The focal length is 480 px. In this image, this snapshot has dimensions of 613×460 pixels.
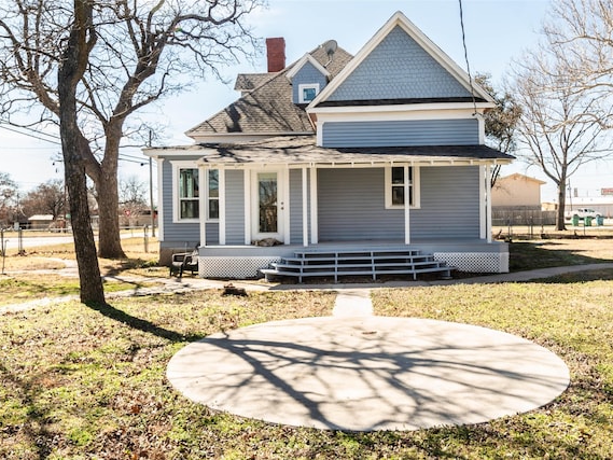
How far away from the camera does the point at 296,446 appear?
3535mm

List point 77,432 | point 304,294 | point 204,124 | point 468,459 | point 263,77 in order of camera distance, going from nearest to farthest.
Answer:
point 468,459, point 77,432, point 304,294, point 204,124, point 263,77

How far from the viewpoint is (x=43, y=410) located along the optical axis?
4.37m

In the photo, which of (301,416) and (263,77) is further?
(263,77)

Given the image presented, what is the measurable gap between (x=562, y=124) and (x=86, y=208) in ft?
70.9

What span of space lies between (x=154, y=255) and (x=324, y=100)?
10.7 meters

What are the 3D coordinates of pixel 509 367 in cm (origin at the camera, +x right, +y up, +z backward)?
(219, -149, -515)

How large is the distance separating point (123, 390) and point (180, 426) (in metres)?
1.17

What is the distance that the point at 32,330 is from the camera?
24.9 ft

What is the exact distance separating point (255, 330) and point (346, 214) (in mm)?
8695

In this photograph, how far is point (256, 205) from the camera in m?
14.7

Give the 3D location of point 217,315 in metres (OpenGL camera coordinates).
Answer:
(-1.55, -1.47, -8.41)

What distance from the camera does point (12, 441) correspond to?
3.79 metres

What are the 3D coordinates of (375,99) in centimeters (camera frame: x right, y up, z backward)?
(218, 412, -1519)

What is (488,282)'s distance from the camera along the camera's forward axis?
38.0 ft

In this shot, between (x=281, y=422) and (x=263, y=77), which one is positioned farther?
(x=263, y=77)

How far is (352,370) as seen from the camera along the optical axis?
518cm

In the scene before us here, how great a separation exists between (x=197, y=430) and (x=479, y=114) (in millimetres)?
13474

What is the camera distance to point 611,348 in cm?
586

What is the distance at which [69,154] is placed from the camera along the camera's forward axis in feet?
30.4

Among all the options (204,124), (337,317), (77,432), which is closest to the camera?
(77,432)

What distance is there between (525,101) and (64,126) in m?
30.6

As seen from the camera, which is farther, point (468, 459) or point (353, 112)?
point (353, 112)
